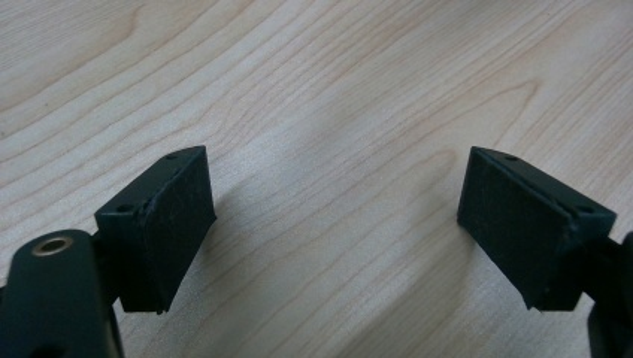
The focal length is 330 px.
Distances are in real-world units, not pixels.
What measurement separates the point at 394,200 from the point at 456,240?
0.022m

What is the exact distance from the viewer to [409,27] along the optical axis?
134 millimetres

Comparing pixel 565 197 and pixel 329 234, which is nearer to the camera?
pixel 565 197

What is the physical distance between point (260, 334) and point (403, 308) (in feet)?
0.131

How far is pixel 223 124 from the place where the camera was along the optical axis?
11.4 cm

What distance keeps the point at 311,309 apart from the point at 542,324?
2.51 inches

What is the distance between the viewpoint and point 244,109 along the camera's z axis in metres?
0.116

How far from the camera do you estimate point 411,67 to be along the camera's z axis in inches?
4.91

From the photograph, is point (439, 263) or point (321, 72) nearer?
point (439, 263)

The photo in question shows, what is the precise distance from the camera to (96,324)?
1.70 inches

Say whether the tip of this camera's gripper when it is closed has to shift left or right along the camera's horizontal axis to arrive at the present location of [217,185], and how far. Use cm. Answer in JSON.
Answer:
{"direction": "left", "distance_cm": 3.7}

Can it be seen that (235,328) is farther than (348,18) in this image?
No

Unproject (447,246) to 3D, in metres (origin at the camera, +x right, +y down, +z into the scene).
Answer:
(0.039, 0.020, 0.097)

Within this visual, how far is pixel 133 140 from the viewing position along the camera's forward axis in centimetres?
11.1

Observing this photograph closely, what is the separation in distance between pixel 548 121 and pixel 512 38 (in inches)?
1.61

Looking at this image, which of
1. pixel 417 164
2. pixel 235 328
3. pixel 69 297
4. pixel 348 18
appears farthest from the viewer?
pixel 348 18

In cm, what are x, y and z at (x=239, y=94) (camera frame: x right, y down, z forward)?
(-2.8, -3.1, 11.9)

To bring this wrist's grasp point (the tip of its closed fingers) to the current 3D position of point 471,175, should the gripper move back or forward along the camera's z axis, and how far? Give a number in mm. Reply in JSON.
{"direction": "back", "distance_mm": 21}

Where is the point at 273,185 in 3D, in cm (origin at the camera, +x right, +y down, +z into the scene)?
(-1.4, 0.2, 10.4)

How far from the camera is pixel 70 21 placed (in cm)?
13.4

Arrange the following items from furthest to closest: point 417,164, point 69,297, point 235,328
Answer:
point 417,164
point 235,328
point 69,297

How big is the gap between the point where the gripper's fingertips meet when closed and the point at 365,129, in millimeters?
19

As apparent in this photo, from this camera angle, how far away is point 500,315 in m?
0.089

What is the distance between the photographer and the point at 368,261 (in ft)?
0.311

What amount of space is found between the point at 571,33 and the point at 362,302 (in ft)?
0.458

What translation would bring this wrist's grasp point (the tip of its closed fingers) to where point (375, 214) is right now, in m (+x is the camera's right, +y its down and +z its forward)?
(0.014, 0.015, -0.007)

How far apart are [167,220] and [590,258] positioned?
8.2 cm
